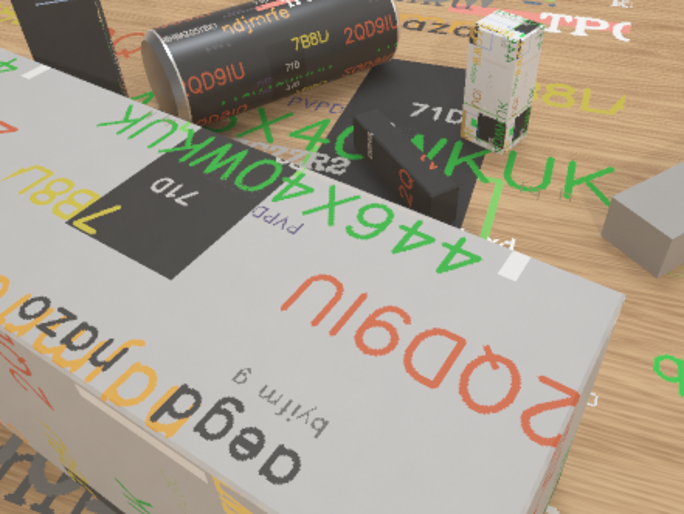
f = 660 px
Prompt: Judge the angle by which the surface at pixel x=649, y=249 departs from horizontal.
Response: approx. 90 degrees

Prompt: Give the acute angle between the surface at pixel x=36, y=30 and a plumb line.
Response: approx. 0 degrees

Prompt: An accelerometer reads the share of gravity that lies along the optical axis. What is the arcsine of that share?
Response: approx. 45 degrees

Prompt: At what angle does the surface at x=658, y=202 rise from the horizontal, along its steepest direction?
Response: approx. 0 degrees

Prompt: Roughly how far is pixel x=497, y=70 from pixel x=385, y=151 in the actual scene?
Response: approx. 2.5 inches

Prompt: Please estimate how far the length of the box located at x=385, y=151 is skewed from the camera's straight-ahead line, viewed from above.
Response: approx. 24 degrees

